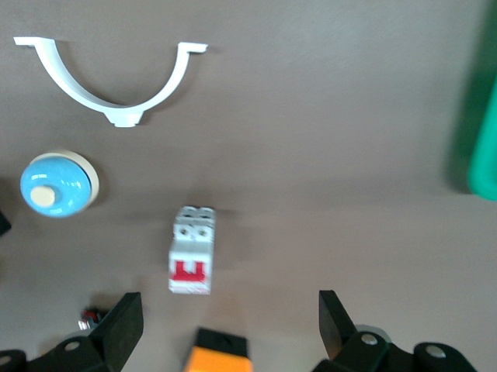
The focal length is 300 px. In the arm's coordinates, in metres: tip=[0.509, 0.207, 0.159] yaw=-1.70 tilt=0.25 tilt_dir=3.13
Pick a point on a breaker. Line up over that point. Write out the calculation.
Breaker: pixel (192, 249)
Going straight down, the gripper lands at: (233, 187)
Gap right in the image ≈ -0.038 m
Gap up in the image ≈ -0.038 m
Image right, in the arm's axes = (cos(yaw), sin(yaw)) = (cos(-1.70), sin(-1.70)) = (-0.129, -0.992)
Image up, in the arm's axes = (-sin(yaw), cos(yaw)) = (0.992, -0.129)
Move = gap right · image right + gap up · image up = -0.038 · (-0.129, -0.992) + (-0.038) · (0.992, -0.129) = (-0.033, 0.043) m
Target = tip + move = (0.509, 0.207) + (-0.033, 0.043) = (0.476, 0.250) m
Distance to move = √((-0.033)² + 0.043²) = 0.054 m
Lined up already (within 0.02 m)? 0.054 ≥ 0.02, so no
